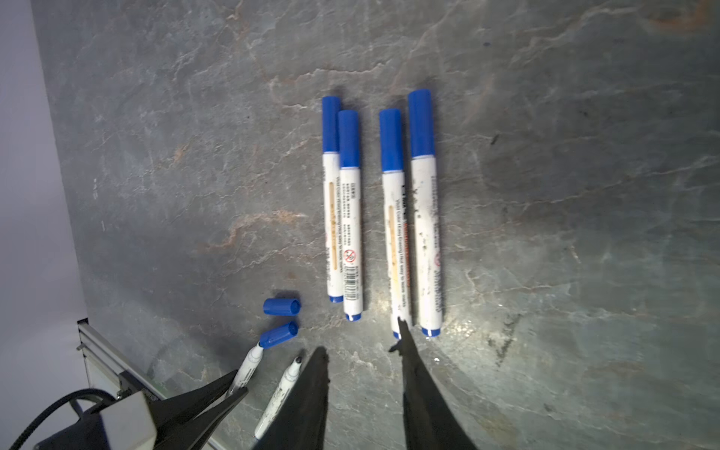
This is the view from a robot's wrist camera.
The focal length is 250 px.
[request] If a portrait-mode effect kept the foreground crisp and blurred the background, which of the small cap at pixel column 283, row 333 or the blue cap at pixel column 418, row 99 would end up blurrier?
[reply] the small cap
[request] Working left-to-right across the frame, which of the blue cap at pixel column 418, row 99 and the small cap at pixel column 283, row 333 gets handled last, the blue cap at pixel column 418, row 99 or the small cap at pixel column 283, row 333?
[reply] the blue cap
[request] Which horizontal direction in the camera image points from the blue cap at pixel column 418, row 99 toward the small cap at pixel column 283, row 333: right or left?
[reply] left
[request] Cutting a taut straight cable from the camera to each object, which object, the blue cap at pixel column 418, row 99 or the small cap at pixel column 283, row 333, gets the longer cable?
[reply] the small cap
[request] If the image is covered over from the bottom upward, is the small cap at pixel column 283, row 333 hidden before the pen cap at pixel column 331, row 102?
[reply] yes
